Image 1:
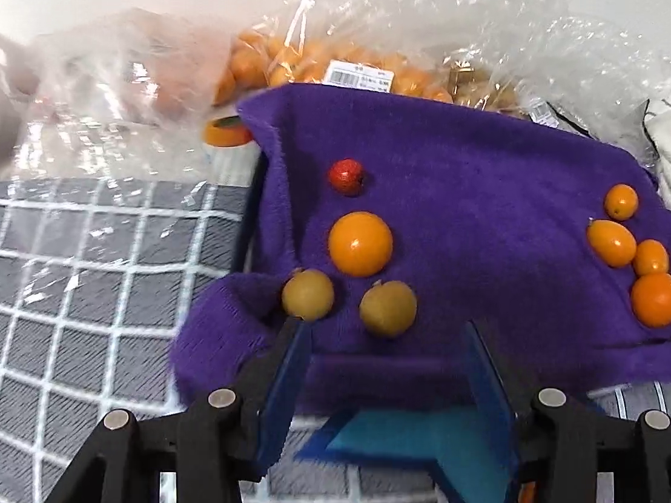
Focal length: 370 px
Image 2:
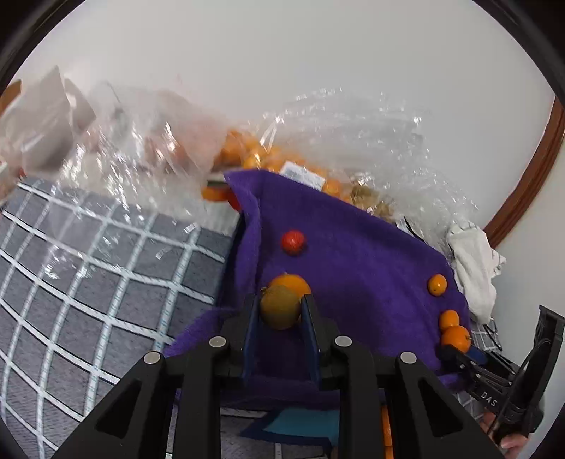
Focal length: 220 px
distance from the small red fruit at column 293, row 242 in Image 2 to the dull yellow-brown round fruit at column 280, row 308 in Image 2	0.092 m
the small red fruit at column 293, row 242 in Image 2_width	0.022 m
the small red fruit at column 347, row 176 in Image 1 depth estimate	0.227 m
